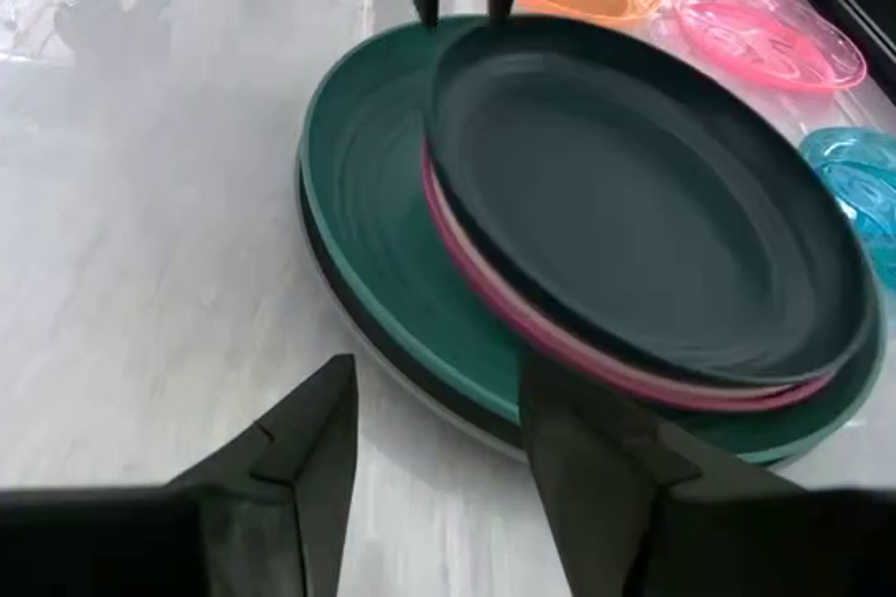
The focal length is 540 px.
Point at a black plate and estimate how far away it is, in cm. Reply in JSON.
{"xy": [646, 209], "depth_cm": 24.3}
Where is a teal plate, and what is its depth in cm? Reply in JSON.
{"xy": [410, 304], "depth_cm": 21.1}
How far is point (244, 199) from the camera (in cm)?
24.5
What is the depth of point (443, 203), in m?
0.195
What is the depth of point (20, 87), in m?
0.258
